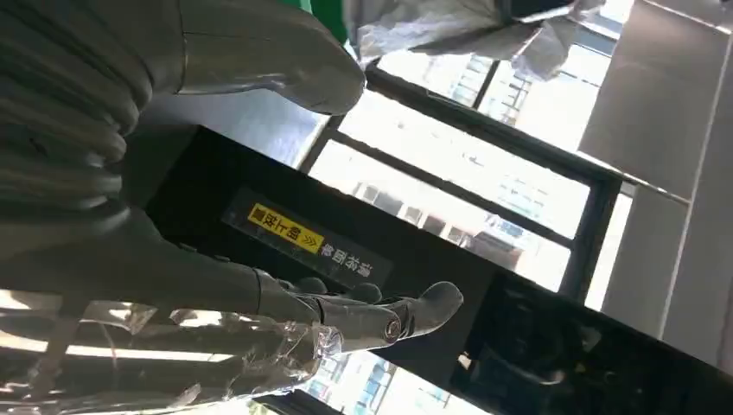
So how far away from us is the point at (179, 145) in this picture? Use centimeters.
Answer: 45.5 centimeters
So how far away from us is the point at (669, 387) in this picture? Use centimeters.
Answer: 37.3 centimeters
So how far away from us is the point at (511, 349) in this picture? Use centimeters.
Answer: 39.0 centimeters
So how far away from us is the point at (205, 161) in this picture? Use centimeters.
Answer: 45.9 centimeters
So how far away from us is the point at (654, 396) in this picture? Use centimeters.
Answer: 37.2 centimeters
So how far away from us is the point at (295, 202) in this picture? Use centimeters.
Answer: 44.2 centimeters
